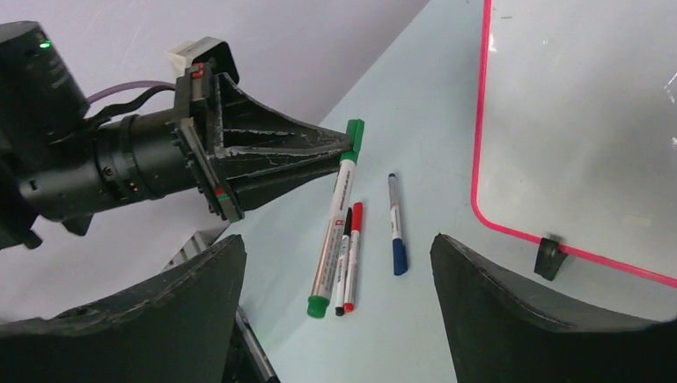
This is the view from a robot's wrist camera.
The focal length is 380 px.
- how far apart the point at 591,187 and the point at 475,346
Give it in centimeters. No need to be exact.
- Around 23 centimetres.
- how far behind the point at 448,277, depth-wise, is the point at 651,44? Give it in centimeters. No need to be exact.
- The gap is 10 centimetres.
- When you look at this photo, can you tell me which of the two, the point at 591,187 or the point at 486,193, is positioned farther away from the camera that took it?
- I think the point at 486,193.
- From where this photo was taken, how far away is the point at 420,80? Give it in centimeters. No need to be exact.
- I'd estimate 58 centimetres.
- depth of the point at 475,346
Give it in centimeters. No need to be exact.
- About 10 centimetres from the camera.
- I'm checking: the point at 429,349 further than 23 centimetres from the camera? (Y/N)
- Y
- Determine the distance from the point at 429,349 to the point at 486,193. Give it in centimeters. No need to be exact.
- About 15 centimetres.
